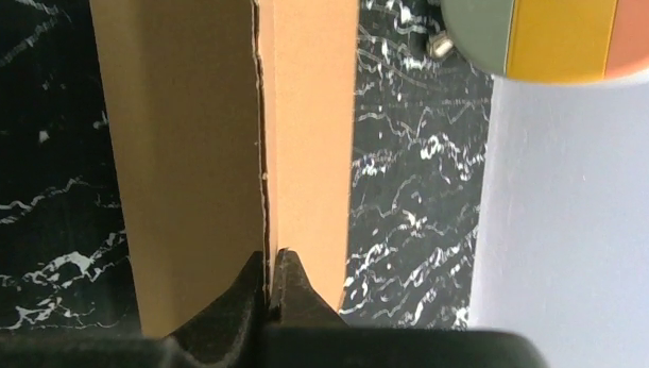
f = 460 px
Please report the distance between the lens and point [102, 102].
I'd estimate 25.1 centimetres.
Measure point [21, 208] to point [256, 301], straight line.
Around 19.2 centimetres.
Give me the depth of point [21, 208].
Roughly 22.6 centimetres from the viewpoint.
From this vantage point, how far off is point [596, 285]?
Somewhere near 66.0 centimetres.
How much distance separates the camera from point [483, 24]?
About 44.9 centimetres from the camera.
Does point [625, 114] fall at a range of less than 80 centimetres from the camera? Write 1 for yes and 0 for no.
1
